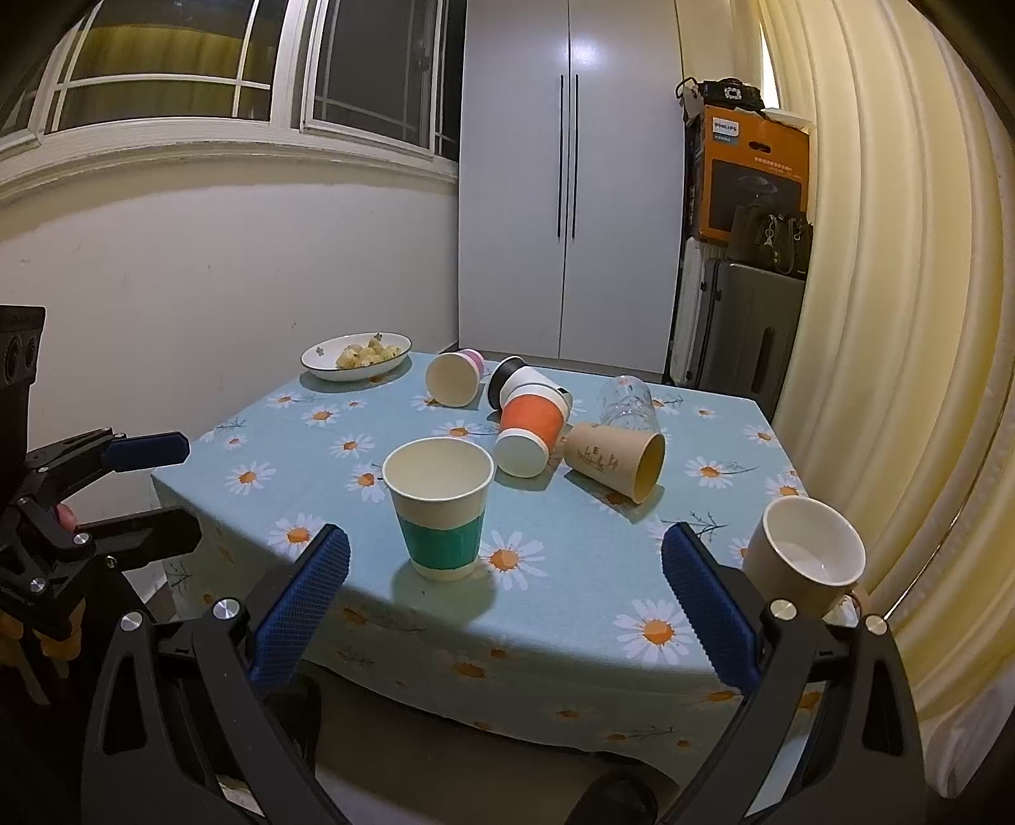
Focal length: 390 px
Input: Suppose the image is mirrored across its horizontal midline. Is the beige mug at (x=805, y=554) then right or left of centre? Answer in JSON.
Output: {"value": "right"}
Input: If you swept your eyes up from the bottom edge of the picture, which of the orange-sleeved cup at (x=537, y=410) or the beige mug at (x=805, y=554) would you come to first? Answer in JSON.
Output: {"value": "the beige mug"}
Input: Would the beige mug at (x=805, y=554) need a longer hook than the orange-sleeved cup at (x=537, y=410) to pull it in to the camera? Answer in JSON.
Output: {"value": "no"}
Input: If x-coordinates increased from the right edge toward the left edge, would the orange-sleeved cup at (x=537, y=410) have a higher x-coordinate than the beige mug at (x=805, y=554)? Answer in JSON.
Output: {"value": "yes"}
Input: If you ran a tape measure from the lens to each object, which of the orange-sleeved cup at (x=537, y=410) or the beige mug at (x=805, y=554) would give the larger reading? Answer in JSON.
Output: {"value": "the orange-sleeved cup"}
